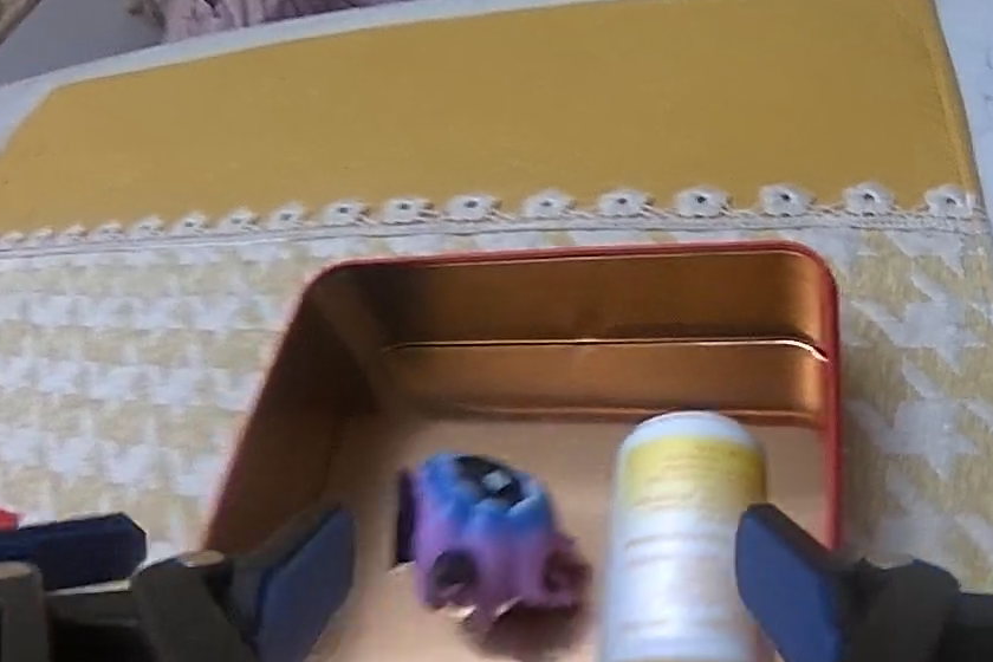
Using top-left origin pixel coordinates, which of the white-lidded jar or the purple toy has the minimum vertical coordinate?
1: the white-lidded jar
2: the purple toy
2: the purple toy
If the white-lidded jar is struck on the side facing toward the purple toy, which way does it get knocked from the camera's view, left or right?
1: left
2: right
2: right
Measuring horizontal pixel position from the image's left edge, is the white-lidded jar nearer to that edge than the purple toy?
1: yes
2: no
2: no
